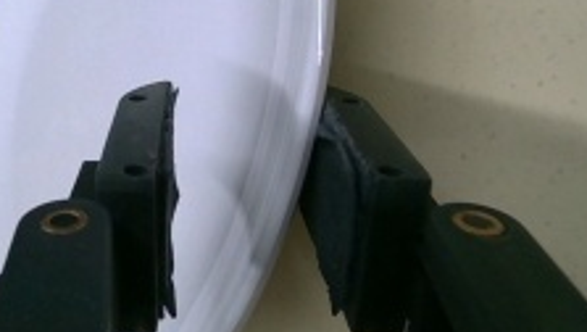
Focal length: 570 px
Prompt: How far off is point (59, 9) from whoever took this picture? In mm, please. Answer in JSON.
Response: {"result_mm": 204}

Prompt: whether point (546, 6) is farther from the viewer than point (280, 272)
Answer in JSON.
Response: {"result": false}

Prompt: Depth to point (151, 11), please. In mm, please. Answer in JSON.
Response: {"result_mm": 171}

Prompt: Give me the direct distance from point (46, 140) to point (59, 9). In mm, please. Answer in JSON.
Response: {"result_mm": 52}

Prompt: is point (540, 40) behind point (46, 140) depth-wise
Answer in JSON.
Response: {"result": false}

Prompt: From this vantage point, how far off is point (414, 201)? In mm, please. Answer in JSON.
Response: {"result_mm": 73}

